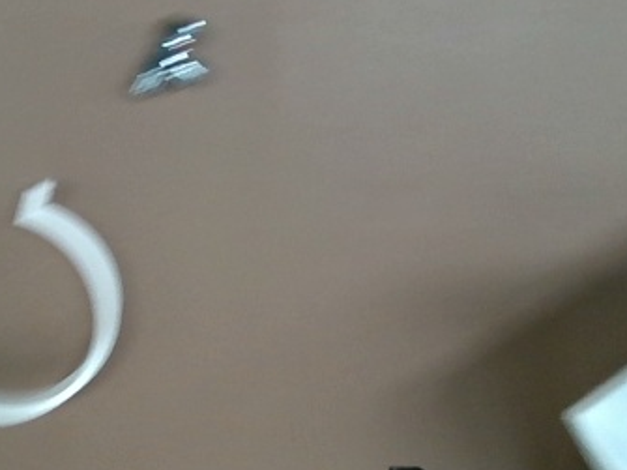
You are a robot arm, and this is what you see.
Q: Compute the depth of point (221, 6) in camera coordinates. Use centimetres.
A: Estimated at 51.7 centimetres.
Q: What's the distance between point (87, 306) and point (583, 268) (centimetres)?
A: That's roughly 40.5 centimetres.
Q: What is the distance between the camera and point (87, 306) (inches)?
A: The camera is 20.9 inches from point (87, 306).
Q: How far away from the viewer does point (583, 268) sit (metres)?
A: The depth is 0.632 metres.
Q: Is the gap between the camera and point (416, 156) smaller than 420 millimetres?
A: No.
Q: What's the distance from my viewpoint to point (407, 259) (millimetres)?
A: Roughly 591 millimetres.
